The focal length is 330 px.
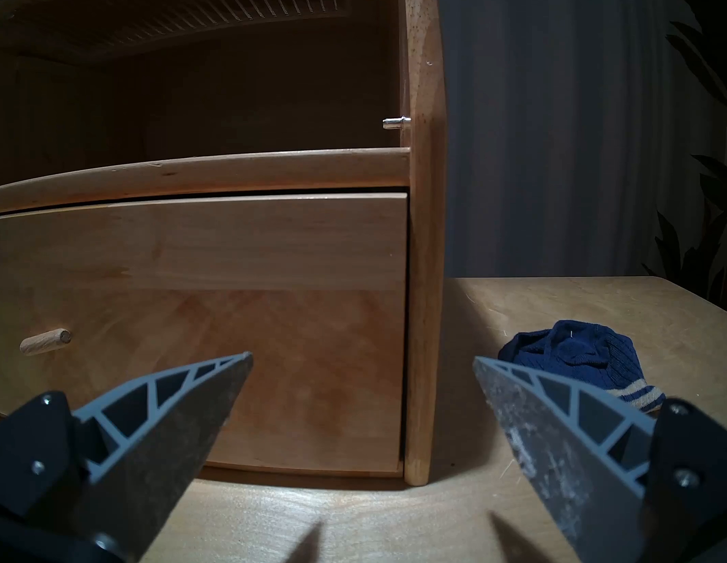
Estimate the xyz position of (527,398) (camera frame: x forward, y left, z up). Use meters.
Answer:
(0.079, -0.040, -0.029)

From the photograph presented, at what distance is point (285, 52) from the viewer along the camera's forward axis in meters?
0.39

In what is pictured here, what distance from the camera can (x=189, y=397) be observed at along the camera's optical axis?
7.6 cm

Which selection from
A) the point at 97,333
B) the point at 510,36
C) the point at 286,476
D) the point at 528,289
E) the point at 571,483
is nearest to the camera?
the point at 571,483

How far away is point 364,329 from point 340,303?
0.02 m

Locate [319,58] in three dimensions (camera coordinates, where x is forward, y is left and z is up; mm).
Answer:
(397, 57, 288)

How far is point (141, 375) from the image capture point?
158mm

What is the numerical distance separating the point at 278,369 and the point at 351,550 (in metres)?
0.09

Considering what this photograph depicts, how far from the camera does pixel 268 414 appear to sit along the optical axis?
163 millimetres

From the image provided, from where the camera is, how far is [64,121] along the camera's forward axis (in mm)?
309

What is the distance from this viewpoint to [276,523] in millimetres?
152

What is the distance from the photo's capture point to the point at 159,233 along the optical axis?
0.430 ft

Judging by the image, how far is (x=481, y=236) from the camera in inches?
38.98

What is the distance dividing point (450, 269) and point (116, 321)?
3.178 feet

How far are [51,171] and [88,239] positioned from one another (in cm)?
29.1

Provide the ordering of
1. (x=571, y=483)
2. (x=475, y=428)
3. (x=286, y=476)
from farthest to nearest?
(x=475, y=428) > (x=286, y=476) > (x=571, y=483)

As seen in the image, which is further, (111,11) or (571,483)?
(111,11)

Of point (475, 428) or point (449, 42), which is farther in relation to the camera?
point (449, 42)

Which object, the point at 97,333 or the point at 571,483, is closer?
the point at 571,483

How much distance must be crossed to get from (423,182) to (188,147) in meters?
0.45

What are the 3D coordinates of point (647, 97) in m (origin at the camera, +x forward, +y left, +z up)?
(0.813, -0.863, 0.548)

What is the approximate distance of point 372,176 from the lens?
12.4 cm

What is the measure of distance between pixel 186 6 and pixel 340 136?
23.3 centimetres
